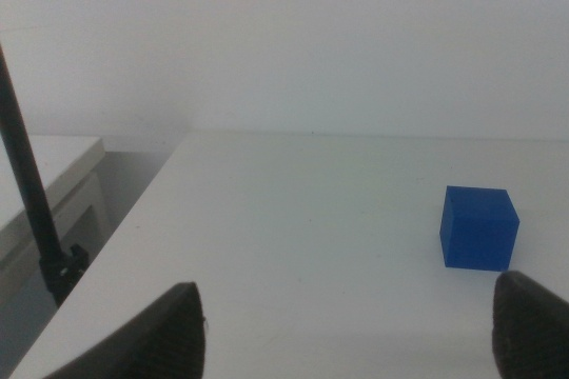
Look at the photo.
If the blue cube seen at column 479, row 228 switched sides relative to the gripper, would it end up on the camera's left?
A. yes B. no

A

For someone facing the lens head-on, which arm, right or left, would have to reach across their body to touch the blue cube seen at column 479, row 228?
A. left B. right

B

